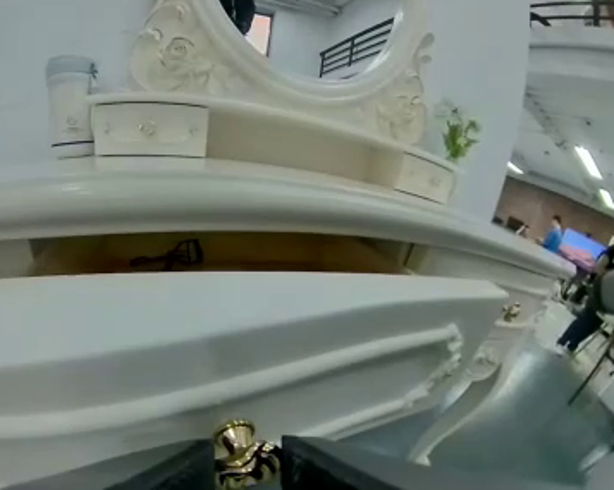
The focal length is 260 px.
- dist the small gold knob seen at x=241, y=453 to the jar seen at x=73, y=100: 54.3 cm.
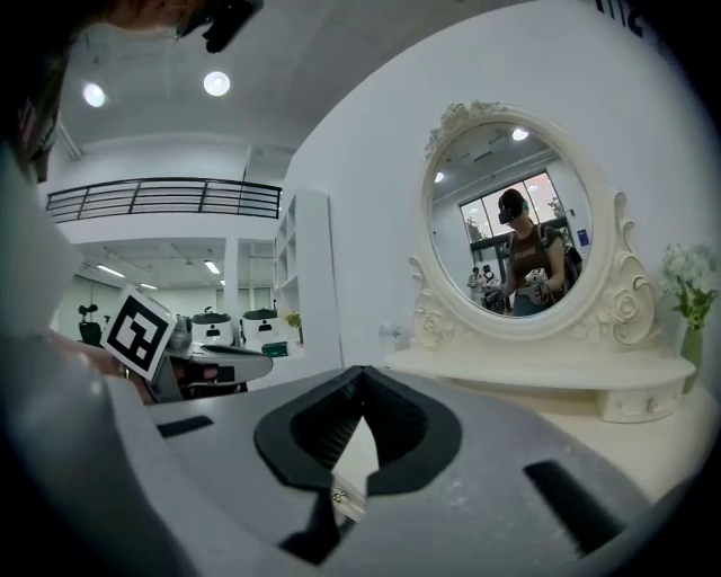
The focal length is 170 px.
- dist the spot at pixel x=219, y=238 to the spot at pixel x=292, y=209: 235.2 cm.
